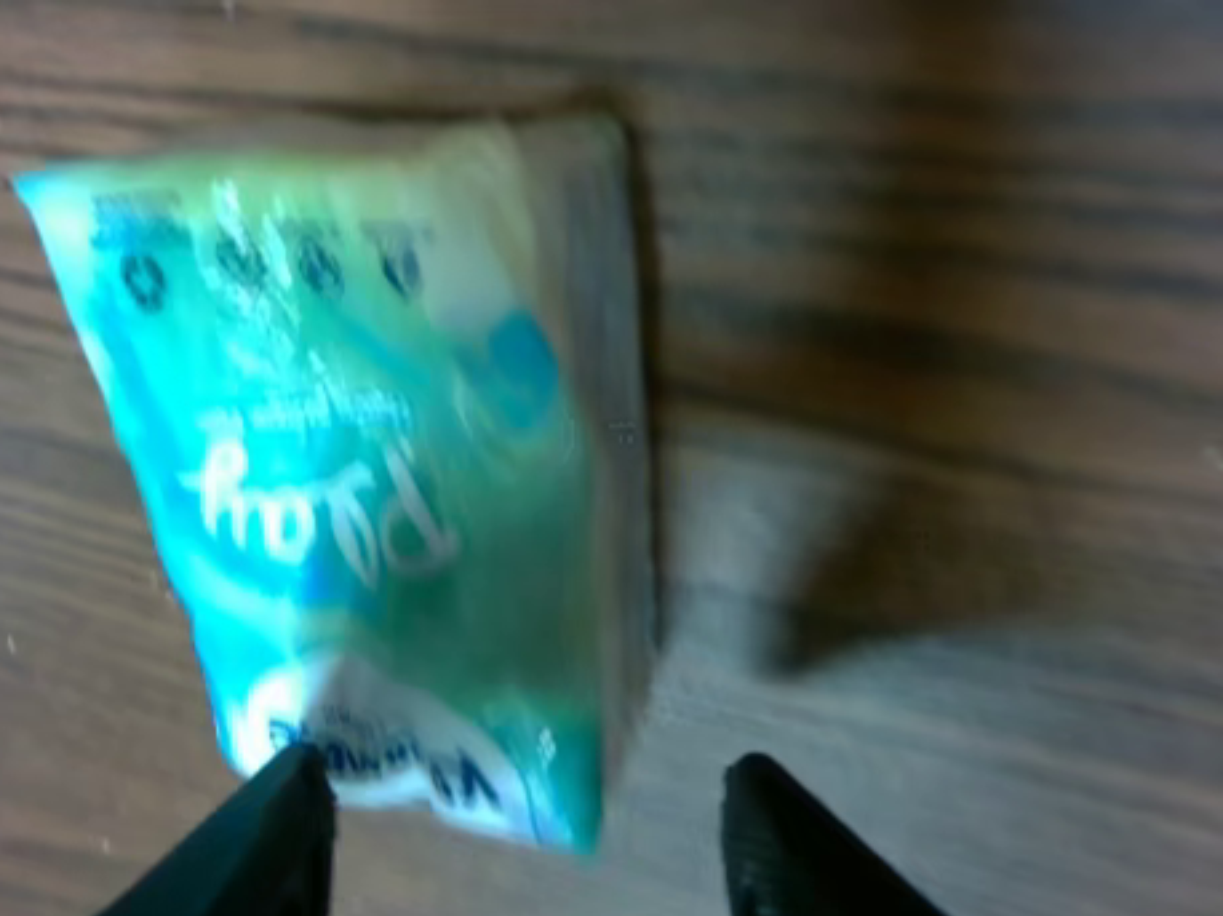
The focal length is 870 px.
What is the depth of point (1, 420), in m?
0.13
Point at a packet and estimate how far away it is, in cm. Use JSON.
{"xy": [348, 284], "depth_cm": 7.0}
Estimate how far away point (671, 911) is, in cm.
13.2
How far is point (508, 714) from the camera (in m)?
0.09
